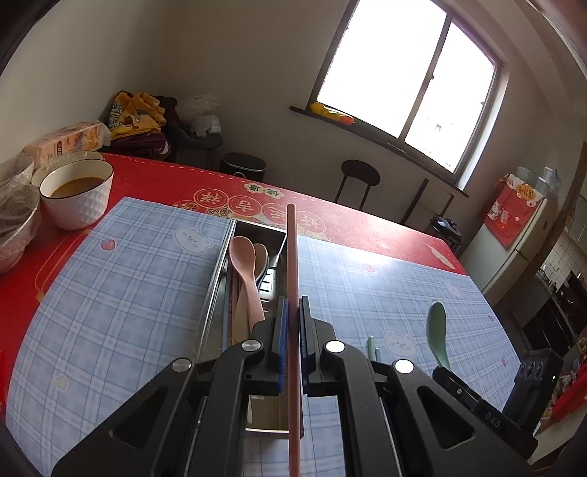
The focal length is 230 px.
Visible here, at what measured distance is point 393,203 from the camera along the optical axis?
1.456 metres

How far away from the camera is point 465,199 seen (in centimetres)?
145.9

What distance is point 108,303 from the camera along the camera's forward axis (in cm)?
19.0

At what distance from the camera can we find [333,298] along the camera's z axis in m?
0.326

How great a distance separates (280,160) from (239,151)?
238mm

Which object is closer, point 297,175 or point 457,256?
point 297,175

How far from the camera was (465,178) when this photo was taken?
1402 mm

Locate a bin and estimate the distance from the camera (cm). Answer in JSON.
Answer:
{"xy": [243, 165], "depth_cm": 102.8}

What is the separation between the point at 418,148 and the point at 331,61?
87.3 centimetres

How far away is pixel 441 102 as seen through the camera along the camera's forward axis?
1141mm

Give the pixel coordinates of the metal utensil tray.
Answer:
(217,293)

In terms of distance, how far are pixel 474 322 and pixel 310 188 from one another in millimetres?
1134

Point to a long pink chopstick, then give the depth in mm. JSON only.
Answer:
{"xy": [292, 264], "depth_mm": 133}

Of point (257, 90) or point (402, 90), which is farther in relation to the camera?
point (402, 90)

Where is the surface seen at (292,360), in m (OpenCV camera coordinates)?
(0.001, 0.062, 0.110)

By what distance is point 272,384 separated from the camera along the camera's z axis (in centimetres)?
6.7

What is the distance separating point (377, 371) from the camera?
0.242 ft

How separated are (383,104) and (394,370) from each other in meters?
1.565

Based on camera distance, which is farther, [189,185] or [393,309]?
[189,185]

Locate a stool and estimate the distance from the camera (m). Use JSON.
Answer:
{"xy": [361, 170], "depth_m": 1.213}

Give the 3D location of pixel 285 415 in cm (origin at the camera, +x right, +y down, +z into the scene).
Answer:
(-0.5, 15.4, 16.1)
